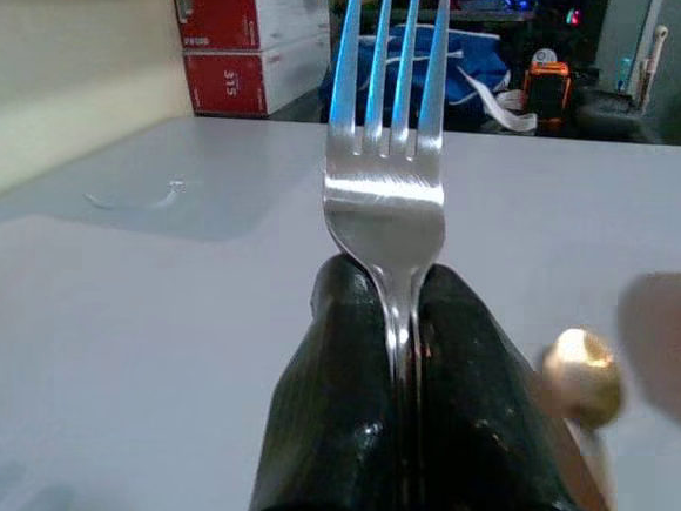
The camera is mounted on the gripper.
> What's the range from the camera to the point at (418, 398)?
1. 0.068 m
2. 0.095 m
1
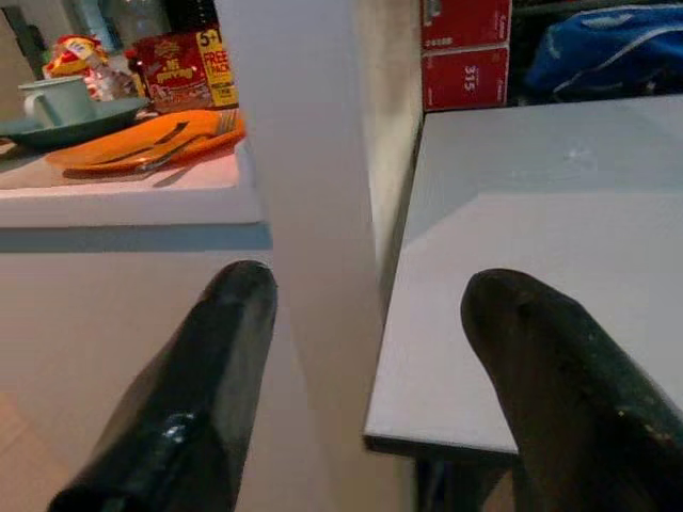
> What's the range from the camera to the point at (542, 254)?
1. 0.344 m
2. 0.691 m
1
